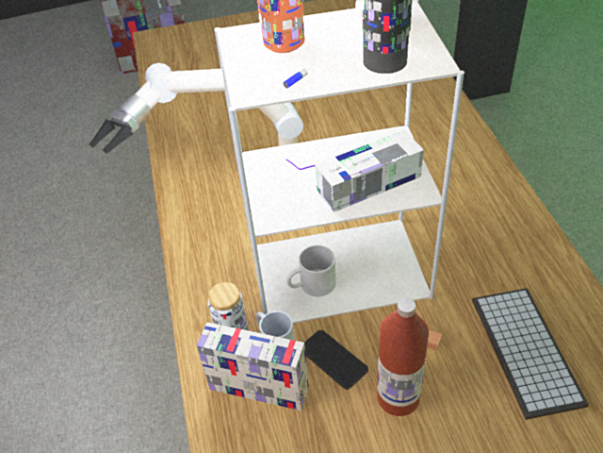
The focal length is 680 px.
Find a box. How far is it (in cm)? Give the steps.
Position in the image: (254, 365)
Edge pixels: (199, 352), (307, 378)
Span in pixels = √((307 - 199)² + (378 - 352)²) = 111 px
Actual span ≈ 22.0 cm
Depth = focal length × actual span / span in pixels = 680 × 22.0 / 111 = 134.8 cm
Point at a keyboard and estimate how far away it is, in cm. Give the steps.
Position in the image: (529, 354)
Edge pixels: (501, 365), (554, 341)
Span in pixels = √((554 - 501)² + (365 - 341)²) = 58 px
Actual span ≈ 12.8 cm
Depth = focal length × actual span / span in pixels = 680 × 12.8 / 58 = 150.1 cm
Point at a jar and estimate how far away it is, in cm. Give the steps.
Position in the image: (227, 306)
Edge pixels: (210, 311), (243, 305)
Span in pixels = √((243 - 210)² + (311 - 305)²) = 34 px
Actual span ≈ 6.8 cm
Depth = focal length × actual span / span in pixels = 680 × 6.8 / 34 = 136.0 cm
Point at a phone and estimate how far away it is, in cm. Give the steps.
Position in the image: (334, 360)
Edge pixels: (309, 337), (358, 380)
Span in pixels = √((358 - 309)² + (380 - 337)²) = 65 px
Actual span ≈ 14.6 cm
Depth = focal length × actual span / span in pixels = 680 × 14.6 / 65 = 152.7 cm
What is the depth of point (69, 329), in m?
2.393
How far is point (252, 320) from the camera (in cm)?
154.5
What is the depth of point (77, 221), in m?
2.767
